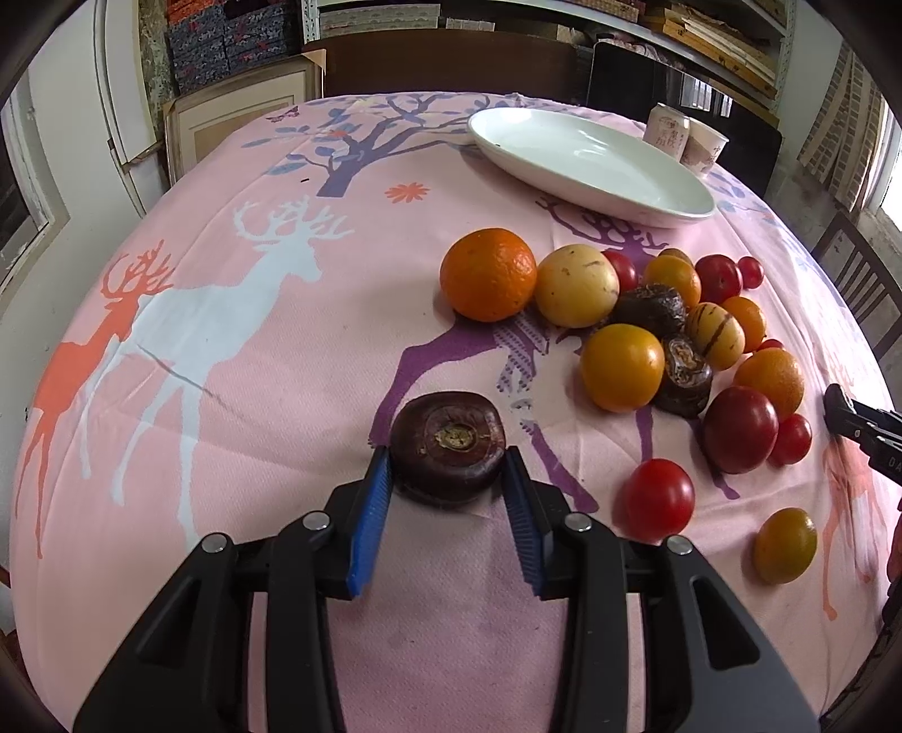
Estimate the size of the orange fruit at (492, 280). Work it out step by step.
Actual size ≈ 4.2 cm
Opposite edges: (463, 236), (514, 313)
Size in pixels = √((514 - 463)² + (313 - 236)²) = 92 px
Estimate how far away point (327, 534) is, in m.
0.073
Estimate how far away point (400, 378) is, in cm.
14.8
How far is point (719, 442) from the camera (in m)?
0.115
